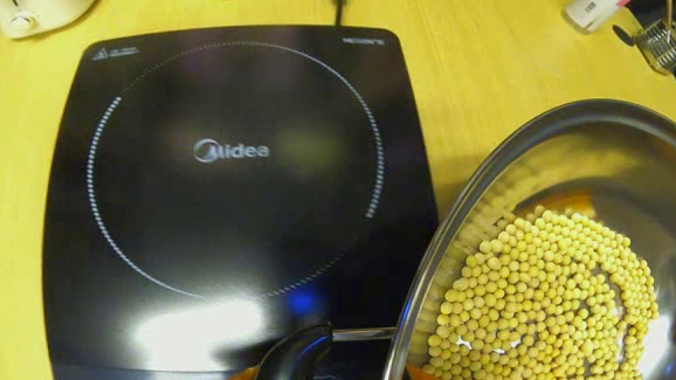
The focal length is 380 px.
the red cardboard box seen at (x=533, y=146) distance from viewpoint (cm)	red cardboard box not found
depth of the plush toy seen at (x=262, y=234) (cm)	no plush toy in view
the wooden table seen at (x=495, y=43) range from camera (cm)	28.7
